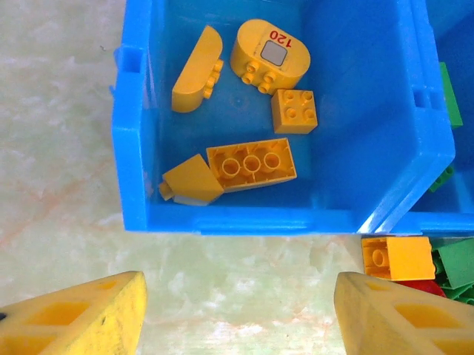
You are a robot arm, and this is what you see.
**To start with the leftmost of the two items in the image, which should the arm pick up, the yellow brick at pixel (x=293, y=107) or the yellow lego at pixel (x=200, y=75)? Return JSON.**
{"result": "the yellow lego"}

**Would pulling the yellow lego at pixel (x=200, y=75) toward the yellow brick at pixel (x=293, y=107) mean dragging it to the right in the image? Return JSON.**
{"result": "yes"}

